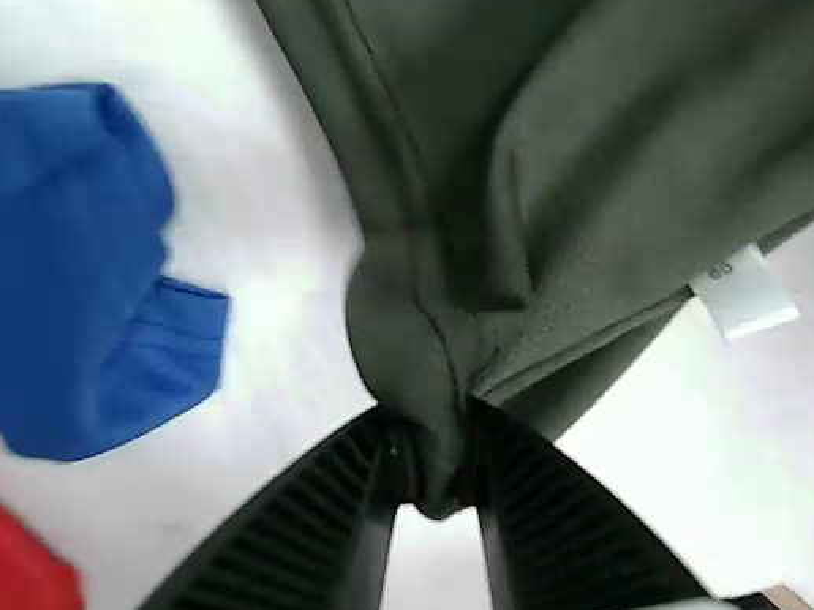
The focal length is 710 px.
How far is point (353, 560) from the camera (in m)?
0.09
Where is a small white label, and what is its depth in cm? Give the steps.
Position in the image: (740, 293)
Edge pixels: (721, 263), (762, 327)
Size in the image = sqrt((762 - 721)^2 + (327 - 263)^2) = 76 px
Actual size: about 1.9 cm
Depth = focal length * actual size / size in the image = 710 * 1.9 / 76 = 17.8 cm
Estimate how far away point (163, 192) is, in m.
0.17
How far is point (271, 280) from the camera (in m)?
0.18
